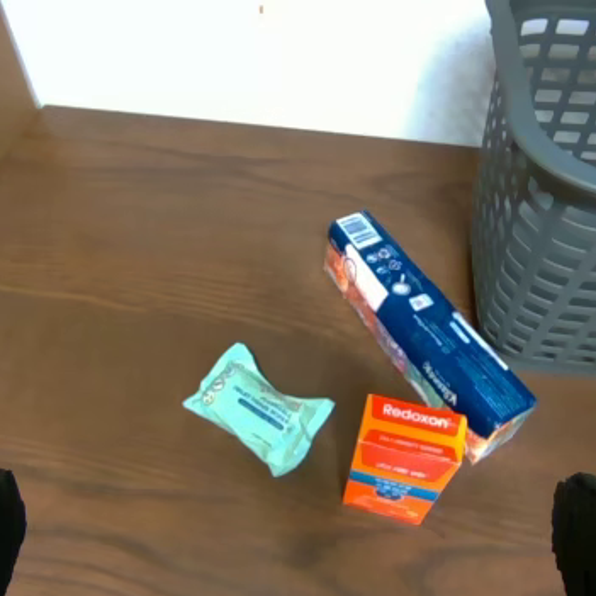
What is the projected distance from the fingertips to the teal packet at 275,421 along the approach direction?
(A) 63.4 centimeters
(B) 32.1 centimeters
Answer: B
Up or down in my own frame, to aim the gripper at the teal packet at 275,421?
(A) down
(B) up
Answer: A
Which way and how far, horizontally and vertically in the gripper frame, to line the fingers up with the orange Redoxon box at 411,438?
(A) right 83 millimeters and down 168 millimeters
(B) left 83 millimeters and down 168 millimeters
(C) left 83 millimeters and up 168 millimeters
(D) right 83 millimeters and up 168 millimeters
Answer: A
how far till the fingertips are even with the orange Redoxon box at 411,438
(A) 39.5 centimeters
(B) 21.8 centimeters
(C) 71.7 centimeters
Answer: B
